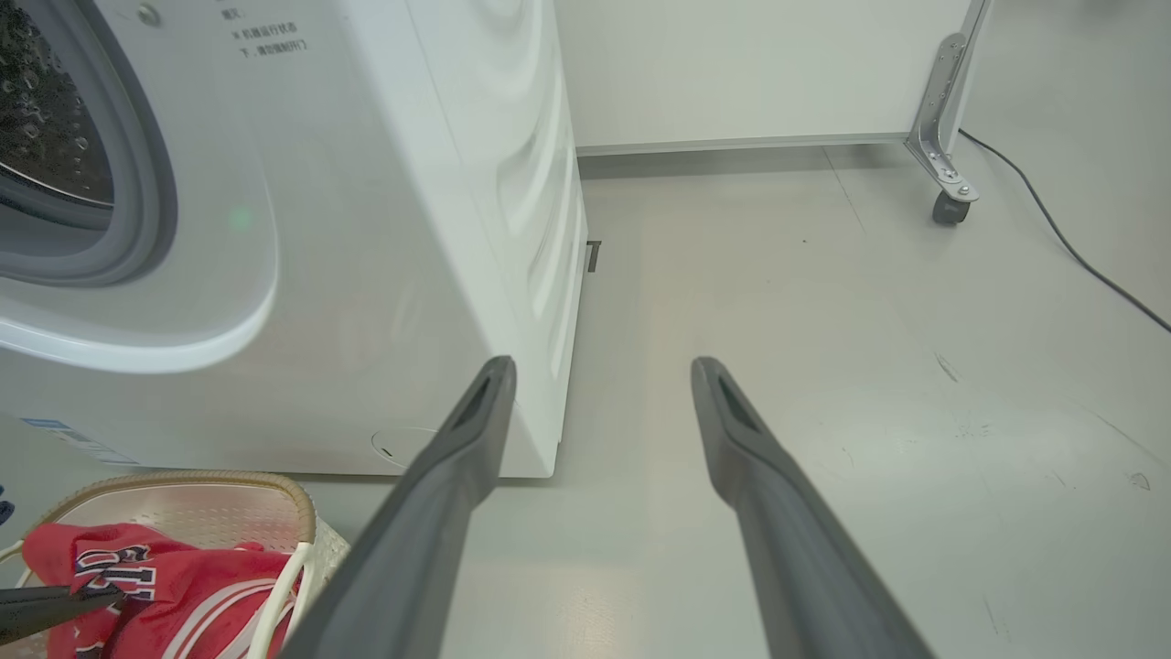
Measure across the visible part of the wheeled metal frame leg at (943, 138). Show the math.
Real size ≈ 29.5 cm
Edges: (938, 222), (951, 35)
Size in the image = sqrt((951 - 938)^2 + (222 - 35)^2) = 187 px
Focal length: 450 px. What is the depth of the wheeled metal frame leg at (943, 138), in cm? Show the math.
Distance from the camera = focal length * real size / size in the image = 450 * 29.5 / 187 = 71.0 cm
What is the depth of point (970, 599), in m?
0.405
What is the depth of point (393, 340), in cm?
32.6
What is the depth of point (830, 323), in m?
0.641
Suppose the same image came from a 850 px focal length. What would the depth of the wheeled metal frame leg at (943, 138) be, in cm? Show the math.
Distance from the camera = focal length * real size / size in the image = 850 * 29.5 / 187 = 134.1 cm
